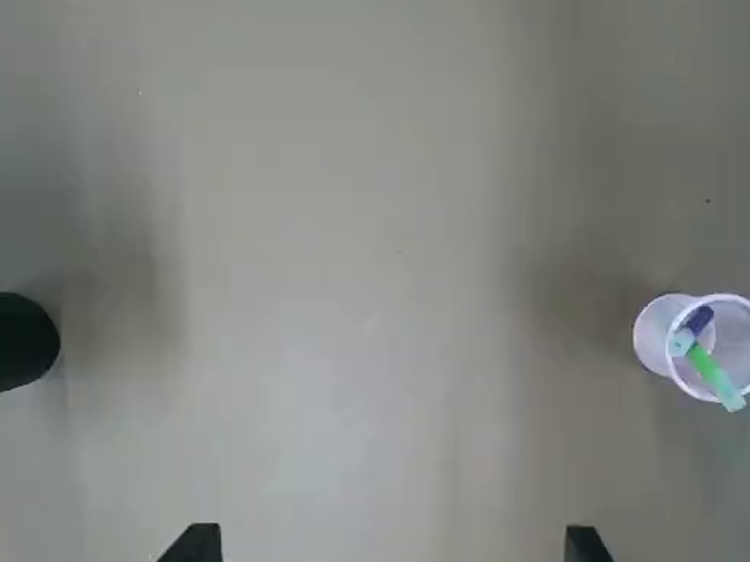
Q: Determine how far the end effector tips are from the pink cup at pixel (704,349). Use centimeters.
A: About 42.6 cm
